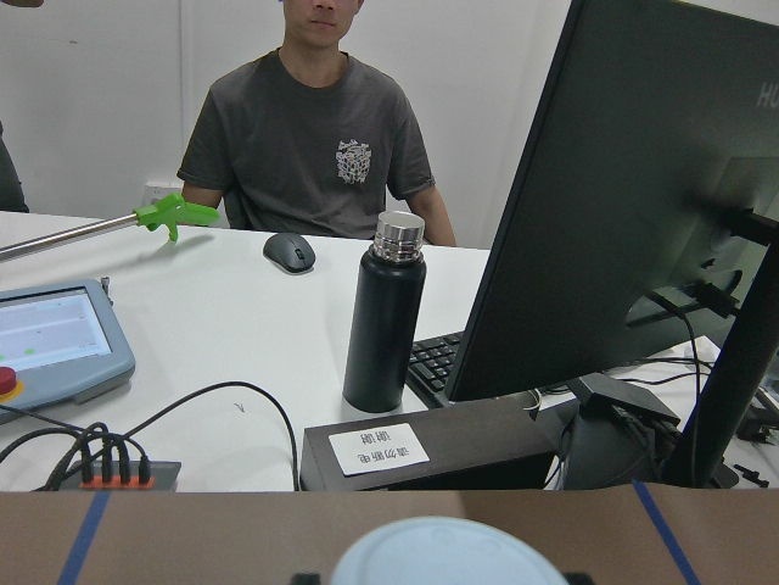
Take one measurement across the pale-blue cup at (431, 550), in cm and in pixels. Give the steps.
Actual span ≈ 6.2 cm
Opposite edges: (346, 550), (537, 550)
Span in pixels = 537 - 346 = 191 px
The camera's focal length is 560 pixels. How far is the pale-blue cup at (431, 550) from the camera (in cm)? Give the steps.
Distance = focal length · actual span / span in pixels = 560 · 6.2 / 191 = 18.2 cm
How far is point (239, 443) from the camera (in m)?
0.58
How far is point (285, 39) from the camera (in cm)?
116.4
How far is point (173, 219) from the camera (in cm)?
88.1
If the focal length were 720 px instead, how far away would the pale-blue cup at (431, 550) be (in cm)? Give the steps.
Distance = focal length · actual span / span in pixels = 720 · 6.2 / 191 = 23.4 cm
